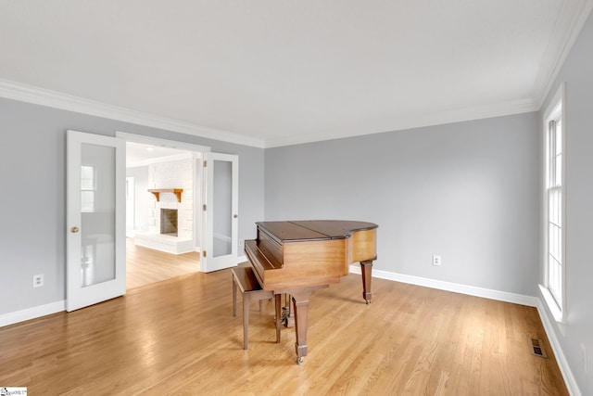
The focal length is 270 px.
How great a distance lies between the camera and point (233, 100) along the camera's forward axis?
321 cm

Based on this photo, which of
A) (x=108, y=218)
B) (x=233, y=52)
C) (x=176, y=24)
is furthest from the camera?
(x=108, y=218)

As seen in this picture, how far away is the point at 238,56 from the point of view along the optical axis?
85.5 inches

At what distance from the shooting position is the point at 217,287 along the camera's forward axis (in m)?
3.86

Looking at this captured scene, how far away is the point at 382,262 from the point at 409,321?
142cm

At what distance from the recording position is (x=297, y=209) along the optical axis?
17.1ft

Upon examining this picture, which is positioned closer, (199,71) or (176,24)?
(176,24)

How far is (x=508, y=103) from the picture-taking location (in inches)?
126

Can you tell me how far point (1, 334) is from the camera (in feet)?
8.29

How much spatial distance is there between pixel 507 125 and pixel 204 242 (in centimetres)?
470

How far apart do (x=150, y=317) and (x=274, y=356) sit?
5.13ft

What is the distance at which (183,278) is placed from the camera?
428 cm

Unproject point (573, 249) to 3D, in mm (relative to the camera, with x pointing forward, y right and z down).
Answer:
(1772, 1844, 346)

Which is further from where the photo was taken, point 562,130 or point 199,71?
point 199,71

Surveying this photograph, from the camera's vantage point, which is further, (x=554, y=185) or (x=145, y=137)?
(x=145, y=137)

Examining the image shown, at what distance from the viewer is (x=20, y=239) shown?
9.20 feet

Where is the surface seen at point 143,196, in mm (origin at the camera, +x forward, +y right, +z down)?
(8227, -4744, -57)

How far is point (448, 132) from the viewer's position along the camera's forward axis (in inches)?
143

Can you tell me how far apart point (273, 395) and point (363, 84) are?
2.80 m

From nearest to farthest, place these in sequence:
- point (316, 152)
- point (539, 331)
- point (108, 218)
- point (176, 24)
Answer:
point (176, 24), point (539, 331), point (108, 218), point (316, 152)

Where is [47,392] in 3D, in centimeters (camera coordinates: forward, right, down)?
(177, -165, 129)

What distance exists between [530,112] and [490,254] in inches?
69.4

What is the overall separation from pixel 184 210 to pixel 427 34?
6.34m
